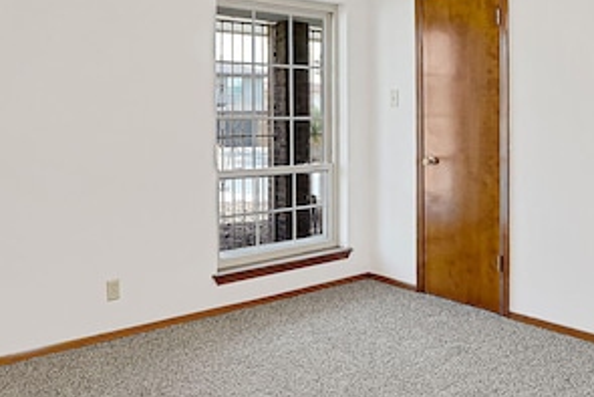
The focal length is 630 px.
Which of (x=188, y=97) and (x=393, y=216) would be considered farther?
(x=393, y=216)

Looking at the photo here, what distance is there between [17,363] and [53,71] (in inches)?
56.8

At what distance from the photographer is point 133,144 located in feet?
11.6

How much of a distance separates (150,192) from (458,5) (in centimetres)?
221

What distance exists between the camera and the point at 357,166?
4.56 m

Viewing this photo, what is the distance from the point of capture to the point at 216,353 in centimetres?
331

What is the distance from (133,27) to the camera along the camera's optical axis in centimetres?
345

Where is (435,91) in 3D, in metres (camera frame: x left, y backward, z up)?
(-0.93, -4.05, 0.71)

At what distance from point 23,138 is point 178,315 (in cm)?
134

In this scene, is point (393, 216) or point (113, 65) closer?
point (113, 65)

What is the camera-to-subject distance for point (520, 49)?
352 cm

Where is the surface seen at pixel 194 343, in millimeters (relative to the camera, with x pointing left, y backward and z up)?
(529, -3466, -745)

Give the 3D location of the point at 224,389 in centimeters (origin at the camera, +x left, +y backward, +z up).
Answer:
(31, -290, -82)

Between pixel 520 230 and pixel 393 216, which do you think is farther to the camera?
pixel 393 216

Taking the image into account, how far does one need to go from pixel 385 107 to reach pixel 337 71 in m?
0.44

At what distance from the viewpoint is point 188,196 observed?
148 inches

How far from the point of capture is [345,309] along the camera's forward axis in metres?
3.99

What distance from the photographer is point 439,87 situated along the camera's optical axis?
4.01m

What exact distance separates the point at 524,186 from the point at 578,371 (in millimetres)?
1078

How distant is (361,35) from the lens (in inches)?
176

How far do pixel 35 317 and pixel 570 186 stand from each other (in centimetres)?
289
